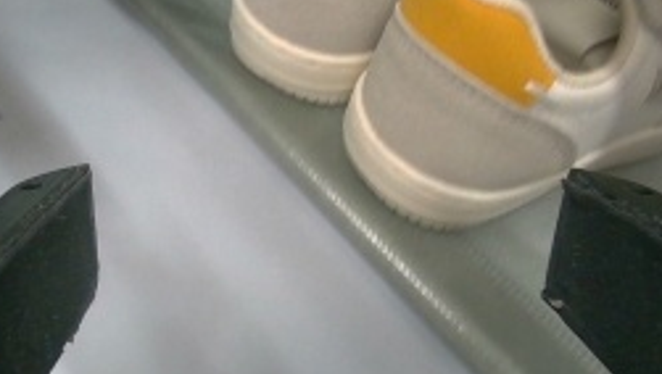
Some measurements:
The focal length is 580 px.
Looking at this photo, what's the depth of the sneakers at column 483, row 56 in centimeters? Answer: approximately 13.7 centimeters
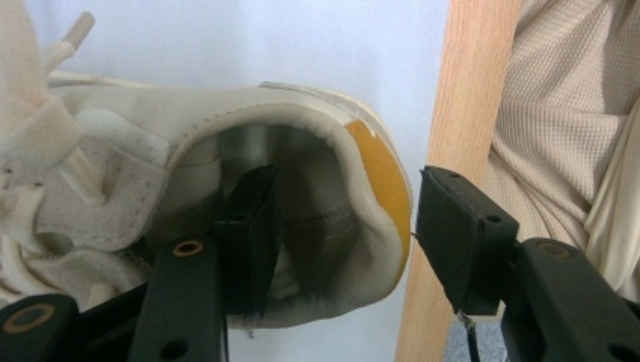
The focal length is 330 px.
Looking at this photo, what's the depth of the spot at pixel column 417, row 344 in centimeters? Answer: approximately 20.2 centimeters
